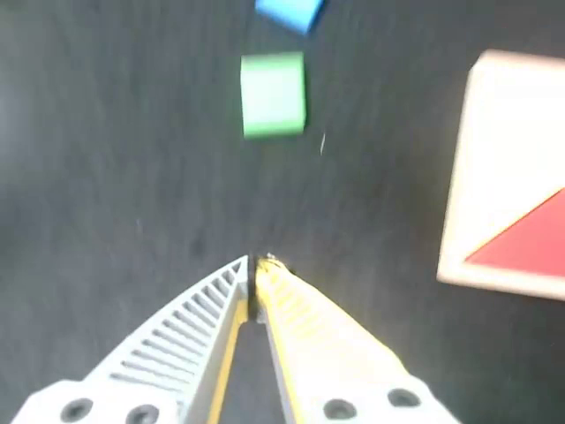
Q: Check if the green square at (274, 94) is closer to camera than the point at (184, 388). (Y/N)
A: N
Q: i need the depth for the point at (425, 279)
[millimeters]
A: roughly 237 millimeters
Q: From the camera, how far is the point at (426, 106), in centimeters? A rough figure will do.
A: roughly 24 centimeters
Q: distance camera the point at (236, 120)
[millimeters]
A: roughly 244 millimeters
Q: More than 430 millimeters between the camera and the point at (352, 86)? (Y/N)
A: N
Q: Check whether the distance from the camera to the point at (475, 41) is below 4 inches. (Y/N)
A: N
